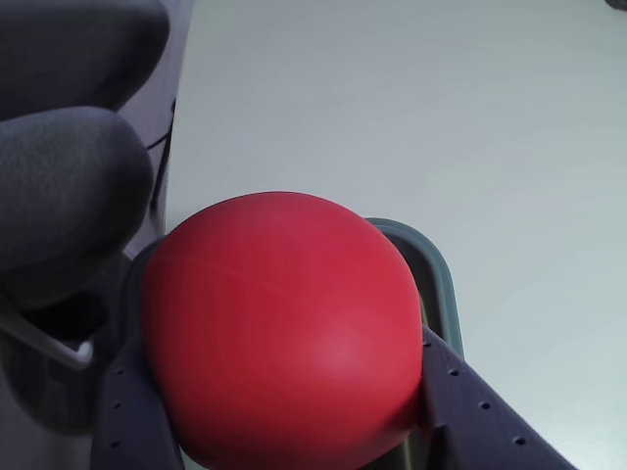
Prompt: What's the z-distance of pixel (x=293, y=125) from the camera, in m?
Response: 0.329m, roughly.

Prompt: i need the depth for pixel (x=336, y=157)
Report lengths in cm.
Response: I'd estimate 31.6cm.

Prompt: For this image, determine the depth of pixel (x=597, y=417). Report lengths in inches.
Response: Pixel (x=597, y=417) sits about 9.2in away.

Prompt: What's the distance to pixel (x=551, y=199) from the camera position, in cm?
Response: About 30.2cm from the camera.

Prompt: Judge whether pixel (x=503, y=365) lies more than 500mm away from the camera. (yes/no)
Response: No.

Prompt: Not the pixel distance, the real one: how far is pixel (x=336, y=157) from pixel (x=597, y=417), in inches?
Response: 8.3in

